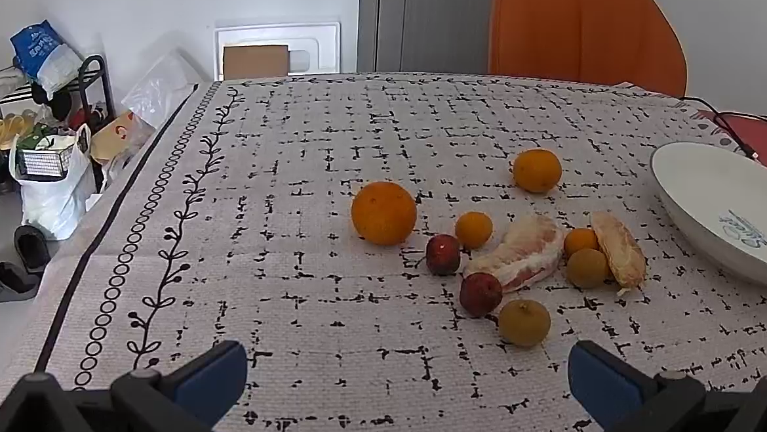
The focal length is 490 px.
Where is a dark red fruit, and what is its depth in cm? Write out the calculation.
Pixel: (442, 251)
Edge pixels: (443, 234), (443, 275)
Size in pixels = 275 - 234 = 41 px
Actual size ≈ 2.4 cm
Depth = focal length · actual size / size in pixels = 490 · 2.4 / 41 = 28.7 cm
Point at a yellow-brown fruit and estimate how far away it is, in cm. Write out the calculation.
Pixel: (522, 319)
Edge pixels: (498, 323), (550, 323)
Size in pixels = 550 - 498 = 52 px
Actual size ≈ 2.8 cm
Depth = focal length · actual size / size in pixels = 490 · 2.8 / 52 = 26.4 cm
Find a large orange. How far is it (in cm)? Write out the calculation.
Pixel: (383, 209)
Edge pixels: (351, 213), (415, 213)
Size in pixels = 415 - 351 = 64 px
Actual size ≈ 4.1 cm
Depth = focal length · actual size / size in pixels = 490 · 4.1 / 64 = 31.4 cm
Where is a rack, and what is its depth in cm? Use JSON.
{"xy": [92, 70], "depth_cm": 148.5}
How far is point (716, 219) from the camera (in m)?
0.370
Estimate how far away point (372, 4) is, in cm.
162.4
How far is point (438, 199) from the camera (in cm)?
36.6
